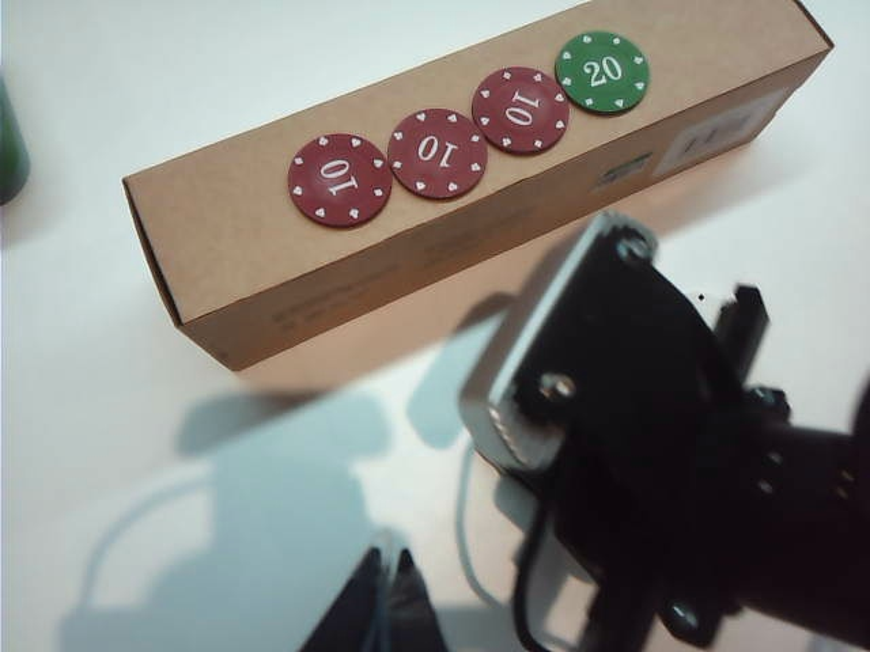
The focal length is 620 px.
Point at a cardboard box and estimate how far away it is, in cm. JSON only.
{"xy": [254, 279], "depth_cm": 22.3}
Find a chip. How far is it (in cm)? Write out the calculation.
Position in the image: (340, 179)
Edge pixels: (288, 180), (392, 180)
Span in pixels = 392 − 288 = 104 px
Physical span ≈ 3.9 cm
Depth = focal length × physical span / span in pixels = 620 × 3.9 / 104 = 23.2 cm
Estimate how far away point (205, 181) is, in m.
0.233
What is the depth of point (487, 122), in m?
0.244
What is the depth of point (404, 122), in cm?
24.2
